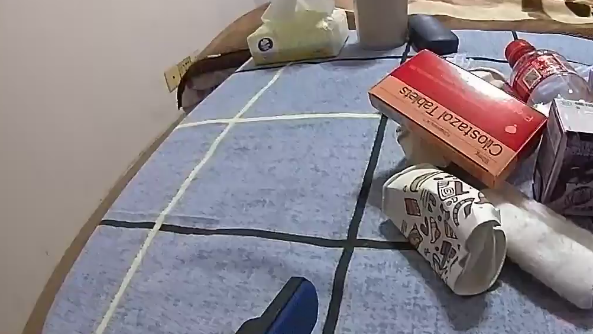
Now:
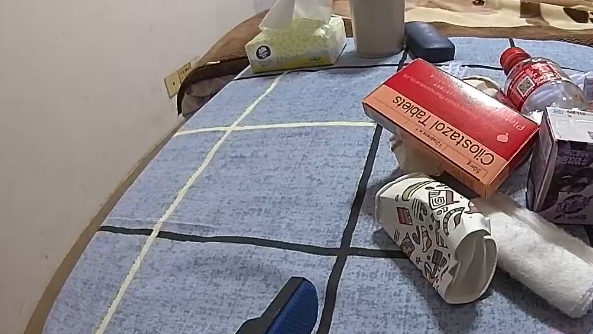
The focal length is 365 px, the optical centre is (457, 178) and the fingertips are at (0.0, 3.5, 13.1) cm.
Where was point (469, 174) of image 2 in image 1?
[477, 165]
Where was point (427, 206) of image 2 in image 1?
[436, 197]
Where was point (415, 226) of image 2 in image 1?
[424, 217]
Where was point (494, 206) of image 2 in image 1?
[503, 197]
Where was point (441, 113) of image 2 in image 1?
[449, 104]
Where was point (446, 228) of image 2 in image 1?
[456, 218]
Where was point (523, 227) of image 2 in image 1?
[532, 218]
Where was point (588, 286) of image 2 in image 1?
out of view
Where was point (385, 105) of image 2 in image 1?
[392, 95]
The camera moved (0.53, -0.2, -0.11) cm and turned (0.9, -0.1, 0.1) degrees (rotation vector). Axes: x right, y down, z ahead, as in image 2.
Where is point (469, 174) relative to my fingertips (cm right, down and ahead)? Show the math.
Match in image 1: (477, 165)
Lens distortion: small
Corrected for the turn = (477, 165) rotated by (-0.9, 0.1, -0.1) degrees = (478, 171)
Parallax in x = 478 - 469 = 9 px, too small to triangulate
Depth by eye ≈ 21.5 cm
Right of the camera = (x - centre x) · depth / focal length = (469 - 457) · 21.5 / 365 = 0.7 cm
Down from the camera = (y - centre y) · depth / focal length = (174 - 178) · 21.5 / 365 = -0.2 cm
Offset = (right, down, depth) - fingertips = (0.7, -0.2, 21.5) - (0.0, 3.5, 13.1) = (0.7, -3.7, 8.4) cm
Is that point where the fingertips would close? no
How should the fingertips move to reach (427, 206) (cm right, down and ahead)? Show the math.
Match in image 1: (436, 197)
Lens distortion: too large to triangulate
Depth by eye ≈ 19.4 cm
Right of the camera = (x - centre x) · depth / focal length = (427 - 457) · 19.4 / 365 = -1.6 cm
Down from the camera = (y - centre y) · depth / focal length = (206 - 178) · 19.4 / 365 = 1.5 cm
Offset = (right, down, depth) - fingertips = (-1.6, 1.5, 19.4) - (0.0, 3.5, 13.1) = (-1.6, -2.0, 6.3) cm
Is that point where the fingertips would close? no
